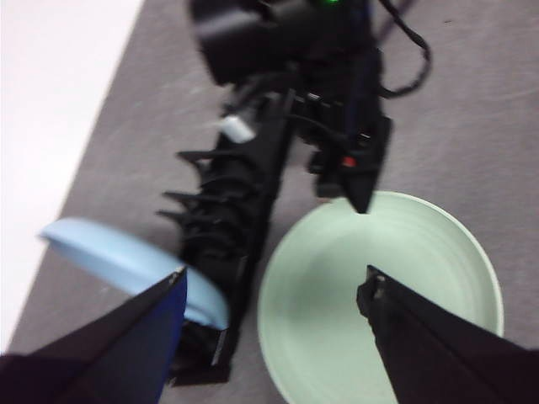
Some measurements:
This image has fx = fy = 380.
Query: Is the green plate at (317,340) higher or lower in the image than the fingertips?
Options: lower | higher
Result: lower
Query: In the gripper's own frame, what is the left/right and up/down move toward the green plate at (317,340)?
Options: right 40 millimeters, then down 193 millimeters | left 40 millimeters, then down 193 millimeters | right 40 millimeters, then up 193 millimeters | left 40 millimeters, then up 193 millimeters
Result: right 40 millimeters, then down 193 millimeters
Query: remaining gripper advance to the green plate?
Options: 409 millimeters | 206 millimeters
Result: 206 millimeters
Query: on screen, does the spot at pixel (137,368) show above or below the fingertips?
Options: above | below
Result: below
